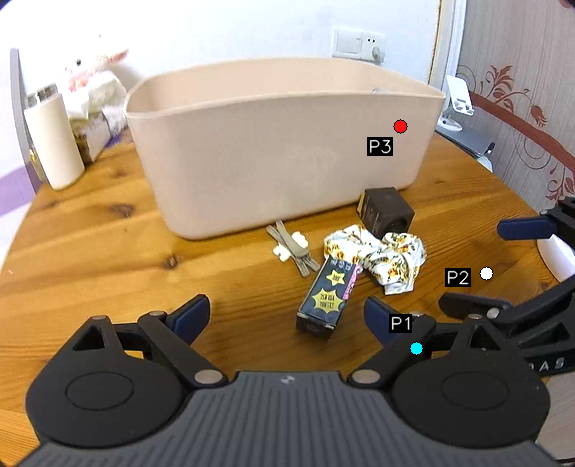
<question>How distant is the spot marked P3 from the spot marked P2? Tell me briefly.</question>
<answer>I get 6.3 inches.</answer>
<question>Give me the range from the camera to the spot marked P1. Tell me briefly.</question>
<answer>2.9 inches, roughly.</answer>
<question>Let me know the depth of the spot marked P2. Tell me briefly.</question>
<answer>The camera is 8.0 inches from the spot marked P2.</answer>
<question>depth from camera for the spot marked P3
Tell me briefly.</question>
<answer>Looks like 7.9 inches.</answer>
